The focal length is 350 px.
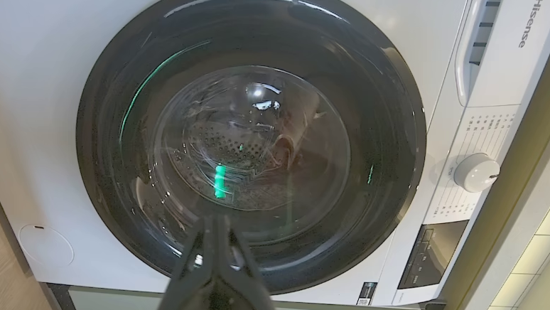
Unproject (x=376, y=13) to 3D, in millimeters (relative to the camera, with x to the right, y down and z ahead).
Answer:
(112, -159, 421)

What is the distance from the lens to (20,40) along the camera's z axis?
0.422 meters

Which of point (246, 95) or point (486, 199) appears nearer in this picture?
point (246, 95)

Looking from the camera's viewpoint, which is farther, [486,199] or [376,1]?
[486,199]

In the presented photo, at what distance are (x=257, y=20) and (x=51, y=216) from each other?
0.482m

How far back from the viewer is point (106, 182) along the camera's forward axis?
0.482 meters

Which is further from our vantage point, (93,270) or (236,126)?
(93,270)

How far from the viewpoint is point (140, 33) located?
1.291 feet

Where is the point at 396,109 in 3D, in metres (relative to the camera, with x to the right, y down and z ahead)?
(0.139, -0.052, 0.434)

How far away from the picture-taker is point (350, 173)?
51.5cm

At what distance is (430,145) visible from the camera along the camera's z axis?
50.0cm

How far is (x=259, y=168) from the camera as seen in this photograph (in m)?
0.538

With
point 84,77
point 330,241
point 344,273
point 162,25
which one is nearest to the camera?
point 162,25

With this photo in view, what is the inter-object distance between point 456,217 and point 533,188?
0.336ft

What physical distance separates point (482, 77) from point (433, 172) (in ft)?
0.444

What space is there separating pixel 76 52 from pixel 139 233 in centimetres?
28.0

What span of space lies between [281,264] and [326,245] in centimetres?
8.1

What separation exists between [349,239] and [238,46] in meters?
0.329

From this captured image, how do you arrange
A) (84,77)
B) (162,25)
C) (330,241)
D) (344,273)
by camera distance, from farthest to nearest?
(344,273), (330,241), (84,77), (162,25)

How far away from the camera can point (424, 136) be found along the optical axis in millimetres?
449

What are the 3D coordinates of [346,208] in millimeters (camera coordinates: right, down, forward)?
(105, 81, 535)

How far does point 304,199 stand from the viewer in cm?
55.6

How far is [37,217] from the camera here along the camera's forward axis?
56.2 cm
